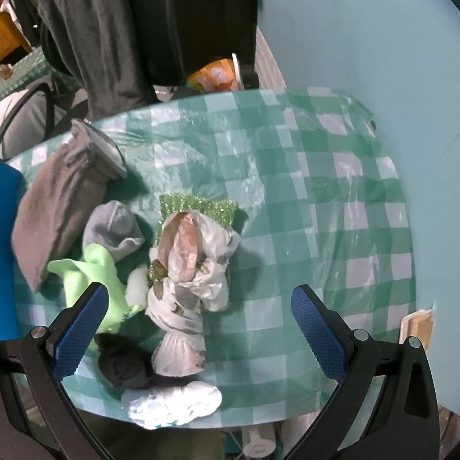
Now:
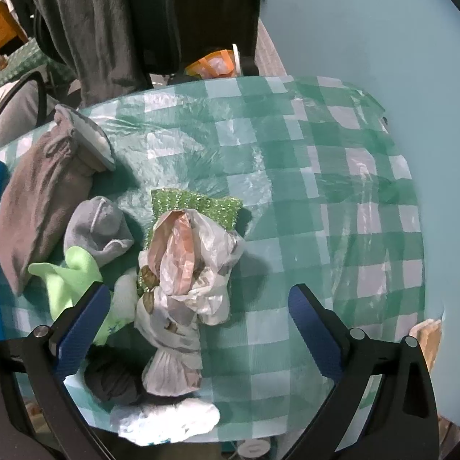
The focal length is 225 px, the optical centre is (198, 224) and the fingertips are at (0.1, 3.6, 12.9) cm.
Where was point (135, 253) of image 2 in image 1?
[146, 249]
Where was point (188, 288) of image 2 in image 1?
[192, 276]
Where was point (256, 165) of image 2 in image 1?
[251, 171]
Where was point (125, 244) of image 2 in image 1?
[137, 242]
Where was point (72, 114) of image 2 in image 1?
[88, 128]
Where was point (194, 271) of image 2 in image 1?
[197, 262]
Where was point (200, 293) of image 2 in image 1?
[202, 280]
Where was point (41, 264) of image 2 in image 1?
[61, 260]
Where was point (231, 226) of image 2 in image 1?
[228, 224]
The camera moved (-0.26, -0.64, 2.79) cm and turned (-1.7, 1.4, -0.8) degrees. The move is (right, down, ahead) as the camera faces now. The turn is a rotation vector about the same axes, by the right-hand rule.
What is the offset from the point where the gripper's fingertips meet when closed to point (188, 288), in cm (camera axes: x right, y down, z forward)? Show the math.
Match in image 1: (192, 276)
Lens distortion: small
Without the rotation = (192, 276) rotated by (1.7, -1.4, 0.8) degrees = (186, 269)
Parallax in y = 269 - 288 = -19 px
Pixels from centre = 269 - 224 = 45 px
Depth = (focal length * move down - pixels from centre * move ahead) / parallax = (225 * (-0.64) - 45 * 2.79) / (-19) = (-144 - 125.55) / (-19) = -269.55 / (-19) = 14.2 cm
Right of the camera ≈ -0.7 cm
Down from the camera ≈ 4.2 cm
Offset = (right, down, depth) - fingertips = (-0.7, 4.2, 14.2) - (0.1, 3.6, 12.9) = (-0.8, 0.6, 1.3) cm
Would closing now pinch that exact spot? maybe
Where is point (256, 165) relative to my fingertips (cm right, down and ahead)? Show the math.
Match in image 1: (251, 171)
Lens distortion: small
Without the rotation = (251, 171) rotated by (1.7, -1.4, 0.8) degrees = (246, 165)
Parallax in x = 246 - 256 = -10 px
Pixels from centre = 246 - 198 = 48 px
Depth = (focal length * move right - pixels from centre * move ahead) / parallax = (225 * (-0.26) - 48 * 2.79) / (-10) = (-58.5 - 133.92) / (-10) = -192.42 / (-10) = 19.2 cm
Right of the camera ≈ 5.2 cm
Down from the camera ≈ -5.3 cm
Offset = (right, down, depth) - fingertips = (5.2, -5.3, 19.2) - (0.1, 3.6, 12.9) = (5.1, -8.9, 6.3) cm
Would closing now pinch that exact spot? no
